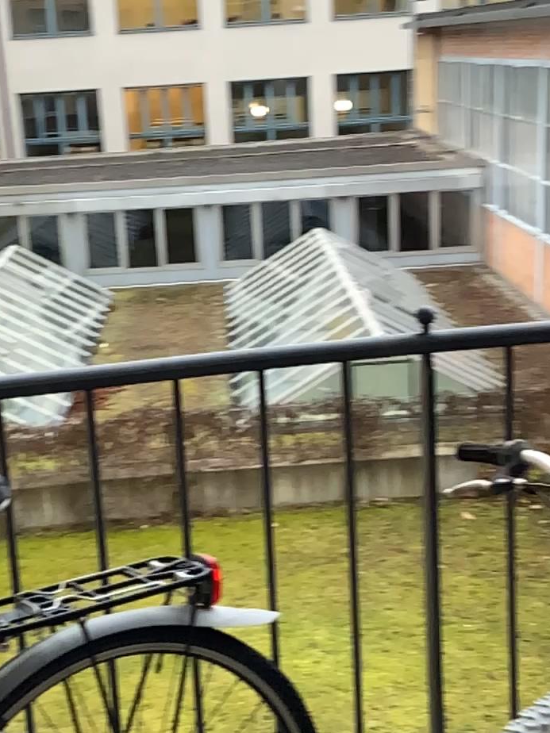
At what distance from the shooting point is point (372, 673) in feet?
6.57

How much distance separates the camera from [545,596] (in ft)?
6.72

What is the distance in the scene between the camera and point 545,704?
1703 mm

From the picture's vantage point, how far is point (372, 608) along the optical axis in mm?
1990

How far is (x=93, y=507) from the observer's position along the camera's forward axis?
1.82 meters

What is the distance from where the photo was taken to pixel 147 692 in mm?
1878

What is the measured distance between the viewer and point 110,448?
6.00ft
